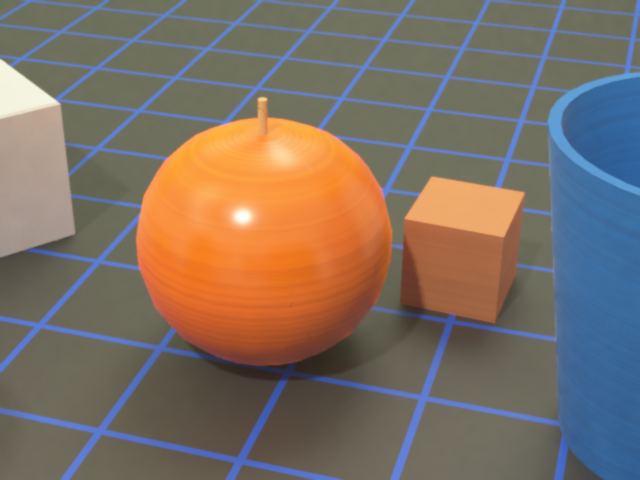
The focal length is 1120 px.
Input: From where this photo was taken, how far away is pixel column 1, row 86 in centimetres? Format: JSON
Output: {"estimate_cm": 38}
Input: which one is more distant the block at column 461, row 248 or pixel column 21, row 5
Format: JSON
Output: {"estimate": "pixel column 21, row 5"}
Input: What is the distance between the camera and pixel column 1, row 138 in centimetres? Format: JSON
Output: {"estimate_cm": 36}
Input: How much distance separates the camera from pixel column 287, row 327 in centimetres? Format: JSON
Output: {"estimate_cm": 30}
Input: Which is nearest the camera out of pixel column 504, row 215 and pixel column 581, row 366? Format: JSON
Output: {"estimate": "pixel column 581, row 366"}
Input: I'd like the distance from the camera to pixel column 349, row 403. In centimetres, please. Format: JSON
Output: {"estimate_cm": 31}
Input: Not the pixel distance, the real one: how far is the block at column 461, row 248 from pixel column 1, row 138 in centimetres? Format: JSON
Output: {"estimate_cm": 15}
